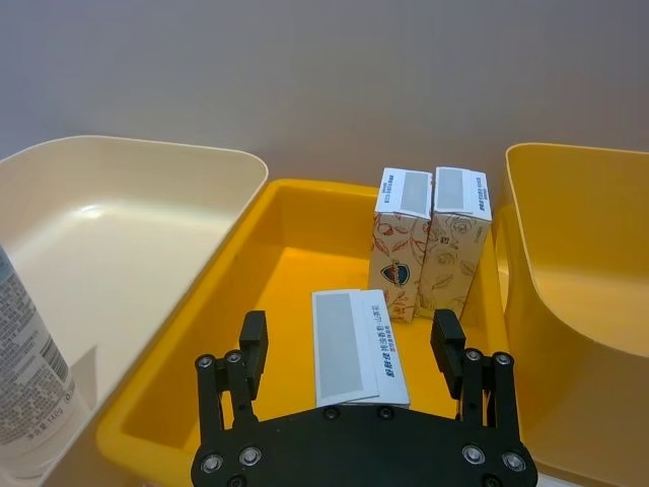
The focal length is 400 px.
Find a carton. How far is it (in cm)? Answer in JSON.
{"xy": [460, 223], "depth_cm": 24.8}
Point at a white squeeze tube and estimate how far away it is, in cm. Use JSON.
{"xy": [44, 410], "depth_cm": 20.4}
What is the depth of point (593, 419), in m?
0.176
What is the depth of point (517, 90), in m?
0.285
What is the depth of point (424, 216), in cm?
24.5
